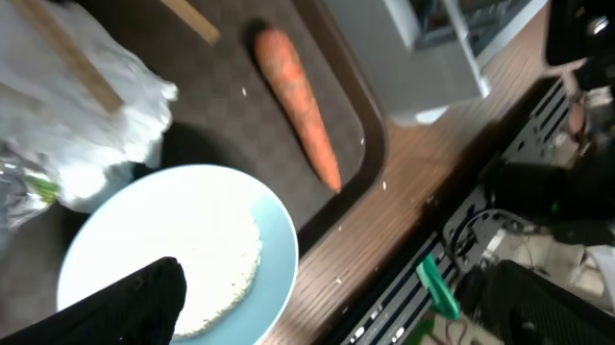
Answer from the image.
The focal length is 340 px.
The side of the gripper that the small orange carrot located at <276, 53> is on is the left.
The small orange carrot located at <276, 53> lies ahead of the gripper tips, along the gripper axis, by 0.16 metres.
In the wrist view, the vertical jog that puts the tool tip in line with the small orange carrot located at <276, 53> is 0.04 metres up.
